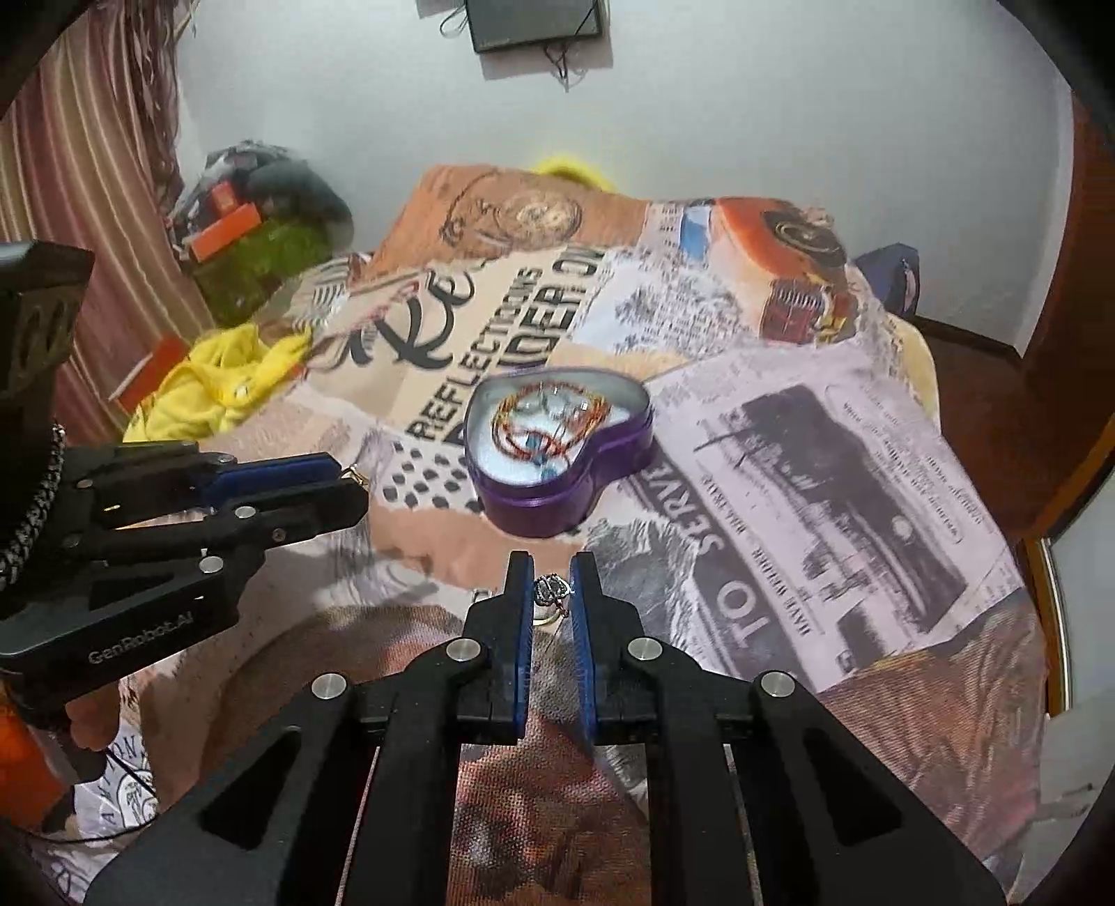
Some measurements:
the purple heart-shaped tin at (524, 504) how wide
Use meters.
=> Approximately 0.093 meters.
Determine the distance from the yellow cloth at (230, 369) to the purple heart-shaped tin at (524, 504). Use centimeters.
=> My estimate is 62.0 centimeters.
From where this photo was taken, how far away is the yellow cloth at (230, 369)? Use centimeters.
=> Maybe 53.7 centimeters.
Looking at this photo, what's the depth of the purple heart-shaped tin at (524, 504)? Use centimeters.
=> 18.5 centimeters, roughly.
